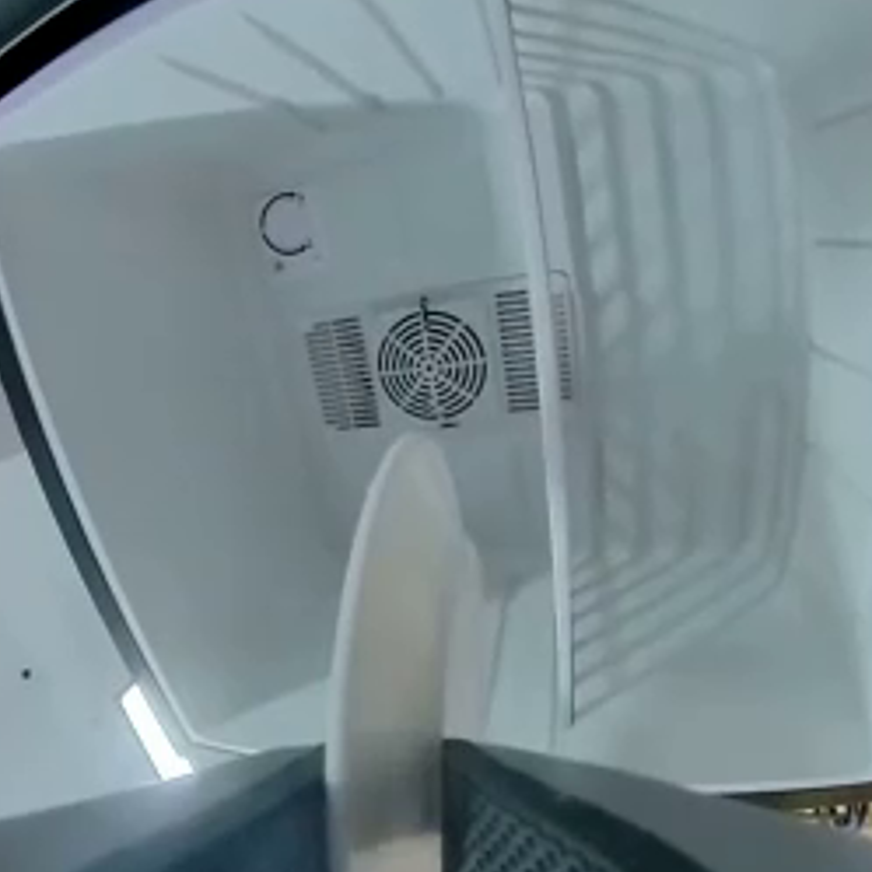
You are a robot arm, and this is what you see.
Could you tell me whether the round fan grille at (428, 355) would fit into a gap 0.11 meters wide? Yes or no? Yes
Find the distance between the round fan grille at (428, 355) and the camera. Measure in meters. About 0.363 meters
